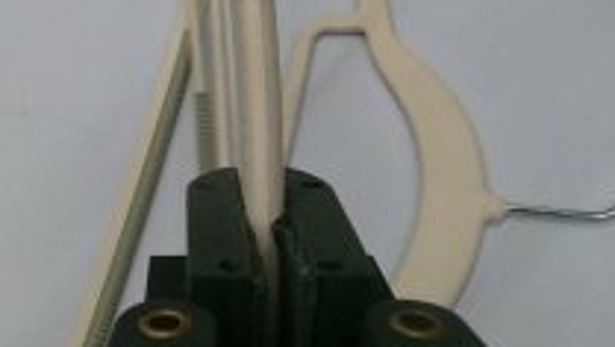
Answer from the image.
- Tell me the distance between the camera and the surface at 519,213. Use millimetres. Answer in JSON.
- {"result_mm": 205}
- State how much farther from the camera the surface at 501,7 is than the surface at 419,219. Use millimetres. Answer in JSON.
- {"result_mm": 37}
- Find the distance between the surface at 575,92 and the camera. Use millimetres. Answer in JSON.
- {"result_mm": 222}
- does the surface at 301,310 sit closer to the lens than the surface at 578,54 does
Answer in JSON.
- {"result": true}
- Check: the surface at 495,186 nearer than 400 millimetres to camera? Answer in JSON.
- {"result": true}
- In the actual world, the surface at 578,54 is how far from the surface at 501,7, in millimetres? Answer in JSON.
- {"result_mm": 32}
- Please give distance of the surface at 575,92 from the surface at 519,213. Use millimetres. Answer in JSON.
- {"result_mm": 47}
